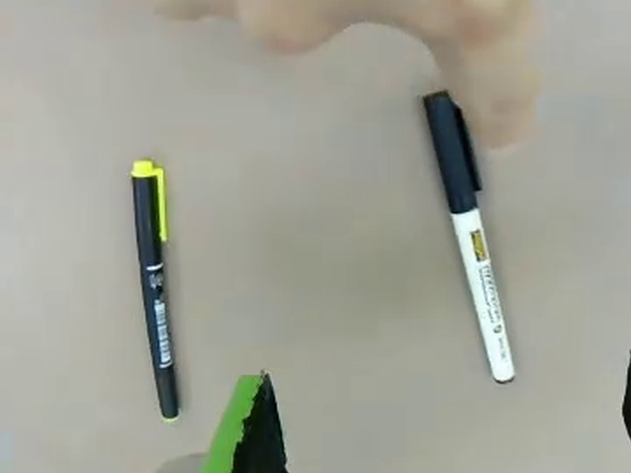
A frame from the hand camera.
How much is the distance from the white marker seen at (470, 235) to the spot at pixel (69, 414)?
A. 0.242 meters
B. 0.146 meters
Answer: A. 0.242 meters
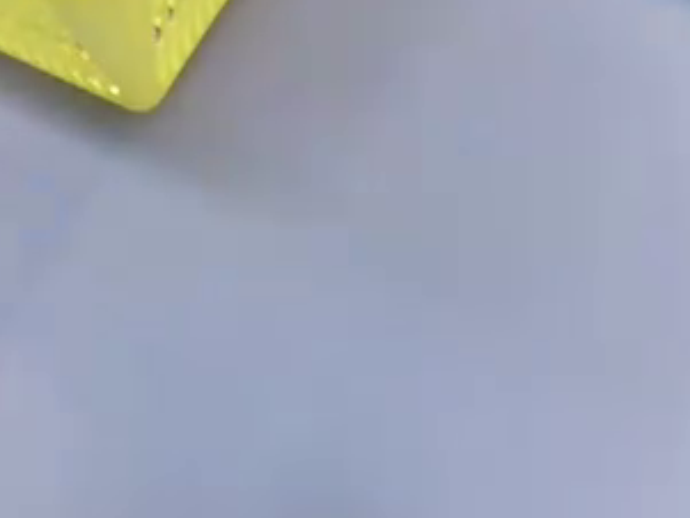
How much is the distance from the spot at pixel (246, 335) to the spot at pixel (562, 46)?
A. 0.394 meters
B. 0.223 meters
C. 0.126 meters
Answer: B. 0.223 meters
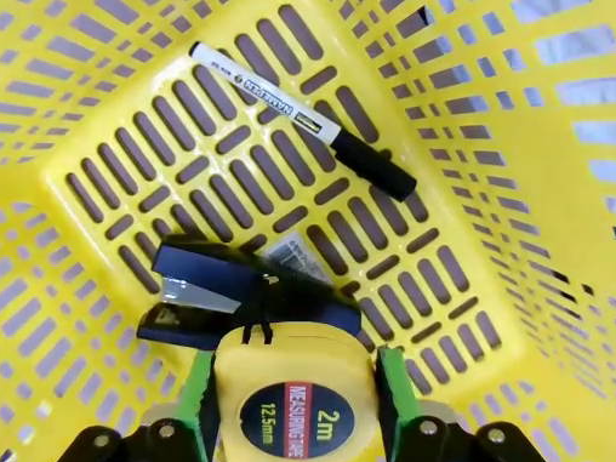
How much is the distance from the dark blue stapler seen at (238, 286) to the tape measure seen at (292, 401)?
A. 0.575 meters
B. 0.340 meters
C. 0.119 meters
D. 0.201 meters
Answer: C. 0.119 meters
